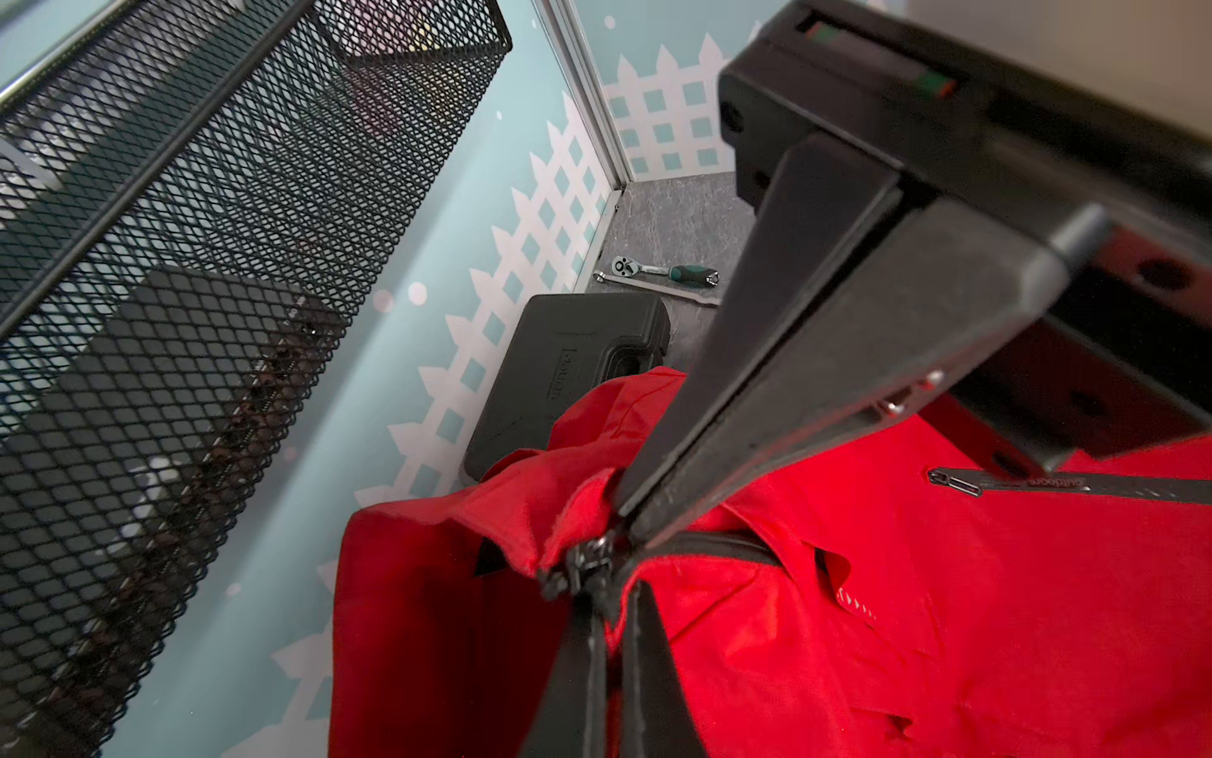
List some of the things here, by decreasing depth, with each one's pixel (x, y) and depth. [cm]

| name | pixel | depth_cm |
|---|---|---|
| ratchet wrench | [697, 275] | 54.0 |
| black plastic tool case | [562, 347] | 50.4 |

